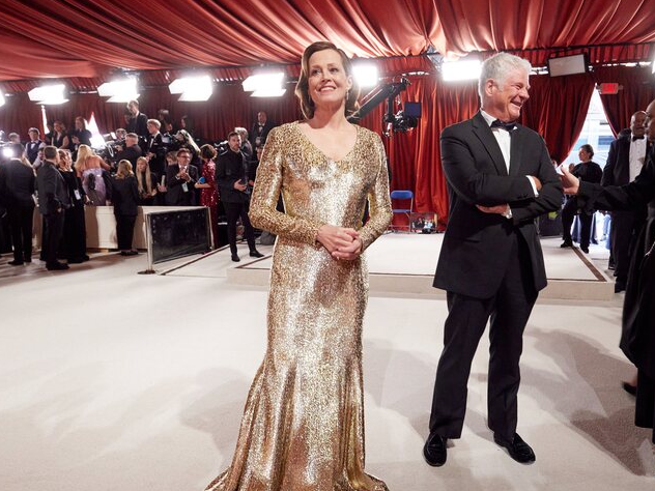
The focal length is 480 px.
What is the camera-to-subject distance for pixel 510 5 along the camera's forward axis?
6452mm

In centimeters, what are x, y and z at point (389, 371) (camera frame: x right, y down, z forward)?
(43, 86, 328)

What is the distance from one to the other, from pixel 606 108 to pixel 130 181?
920cm

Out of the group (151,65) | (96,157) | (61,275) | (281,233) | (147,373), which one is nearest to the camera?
(281,233)

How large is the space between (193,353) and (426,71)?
8465 mm

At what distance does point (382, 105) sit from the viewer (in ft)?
34.3

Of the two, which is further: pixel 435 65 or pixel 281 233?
pixel 435 65

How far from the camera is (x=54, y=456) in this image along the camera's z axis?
243 cm

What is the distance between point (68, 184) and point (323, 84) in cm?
744

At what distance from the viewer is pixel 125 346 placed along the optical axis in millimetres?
3934

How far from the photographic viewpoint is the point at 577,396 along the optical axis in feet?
9.32

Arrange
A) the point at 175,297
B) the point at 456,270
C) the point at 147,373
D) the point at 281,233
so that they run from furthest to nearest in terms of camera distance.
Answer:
the point at 175,297, the point at 147,373, the point at 456,270, the point at 281,233

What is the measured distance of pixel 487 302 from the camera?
82.6 inches

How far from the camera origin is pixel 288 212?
71.4 inches

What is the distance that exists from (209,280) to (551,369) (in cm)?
429

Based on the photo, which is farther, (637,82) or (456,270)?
(637,82)

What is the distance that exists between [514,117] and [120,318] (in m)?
4.06

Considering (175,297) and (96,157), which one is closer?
(175,297)

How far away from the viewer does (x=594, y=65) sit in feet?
30.5

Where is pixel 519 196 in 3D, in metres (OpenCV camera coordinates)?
(0.77, -0.19, 1.87)

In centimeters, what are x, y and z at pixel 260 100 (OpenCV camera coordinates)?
(-155, -340, 1147)

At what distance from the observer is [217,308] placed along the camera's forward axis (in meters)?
4.91

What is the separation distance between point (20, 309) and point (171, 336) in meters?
2.19
